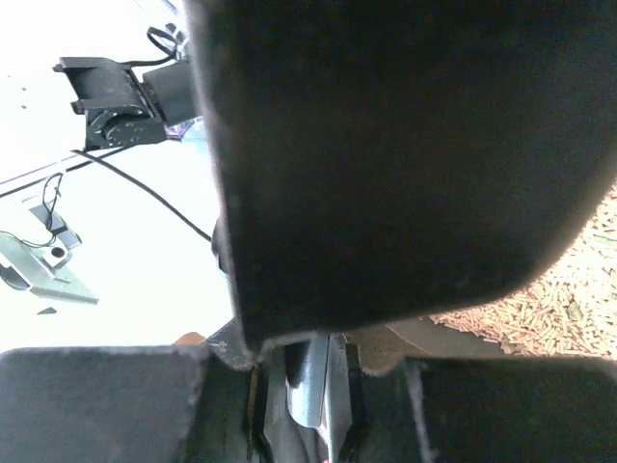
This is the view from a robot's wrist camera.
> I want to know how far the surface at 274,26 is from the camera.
0.035 m
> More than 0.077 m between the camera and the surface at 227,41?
No
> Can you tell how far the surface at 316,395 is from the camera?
0.108 m
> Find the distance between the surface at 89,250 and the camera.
0.908 m
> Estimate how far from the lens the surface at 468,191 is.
0.048 m
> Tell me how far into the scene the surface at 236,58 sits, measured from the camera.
0.036 m
